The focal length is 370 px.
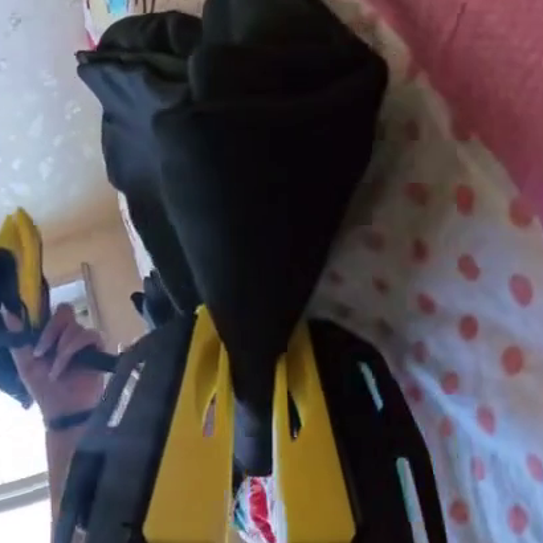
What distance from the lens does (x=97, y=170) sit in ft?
4.761

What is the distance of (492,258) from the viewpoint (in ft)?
0.276

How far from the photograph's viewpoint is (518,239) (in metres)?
0.076

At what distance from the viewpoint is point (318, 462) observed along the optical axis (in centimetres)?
6.9

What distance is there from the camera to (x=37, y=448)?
1306 mm

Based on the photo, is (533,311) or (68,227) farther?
(68,227)

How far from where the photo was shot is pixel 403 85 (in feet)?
0.325

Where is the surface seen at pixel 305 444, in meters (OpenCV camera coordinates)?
(0.008, 0.036, 0.073)

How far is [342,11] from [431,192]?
0.231ft

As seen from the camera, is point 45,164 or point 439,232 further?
point 45,164

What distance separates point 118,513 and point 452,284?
9.9cm

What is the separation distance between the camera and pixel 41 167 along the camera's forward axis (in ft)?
4.264

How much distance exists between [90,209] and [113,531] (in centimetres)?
177.7

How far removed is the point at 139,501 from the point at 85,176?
1.646 meters

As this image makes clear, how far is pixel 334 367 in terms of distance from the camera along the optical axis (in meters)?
0.093

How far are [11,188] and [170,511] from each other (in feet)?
5.512

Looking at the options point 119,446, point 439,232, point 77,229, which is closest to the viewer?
point 119,446

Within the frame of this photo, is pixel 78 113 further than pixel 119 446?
Yes

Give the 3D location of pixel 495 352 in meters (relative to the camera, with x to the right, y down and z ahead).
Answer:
(0.059, 0.019, 0.085)

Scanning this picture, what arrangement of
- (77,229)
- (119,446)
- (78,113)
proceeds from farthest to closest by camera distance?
1. (77,229)
2. (78,113)
3. (119,446)

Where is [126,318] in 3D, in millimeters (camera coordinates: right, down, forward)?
(-650, 200, 1565)

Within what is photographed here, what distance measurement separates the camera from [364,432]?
75 mm
